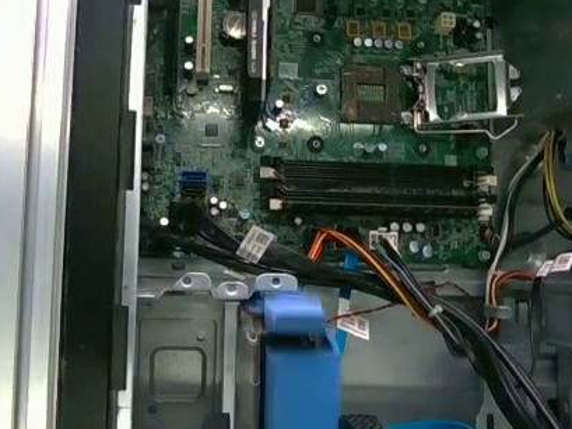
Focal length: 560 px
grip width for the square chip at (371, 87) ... 0.040 metres
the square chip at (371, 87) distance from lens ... 0.387 metres
